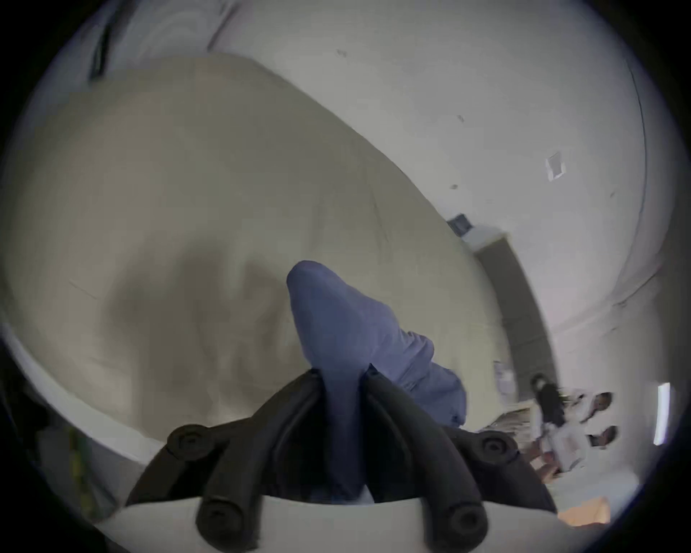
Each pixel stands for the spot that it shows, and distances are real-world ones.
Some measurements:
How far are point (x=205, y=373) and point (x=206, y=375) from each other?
~0.002 m

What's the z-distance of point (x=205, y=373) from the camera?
~0.140 m

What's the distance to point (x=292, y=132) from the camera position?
~0.399 m

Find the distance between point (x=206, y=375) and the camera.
~0.140 m

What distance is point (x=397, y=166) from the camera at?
~1.019 m

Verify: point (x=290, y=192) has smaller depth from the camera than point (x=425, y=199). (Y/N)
Y

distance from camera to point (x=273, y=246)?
~0.247 m

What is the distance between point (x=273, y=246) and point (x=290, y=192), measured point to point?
~0.115 m

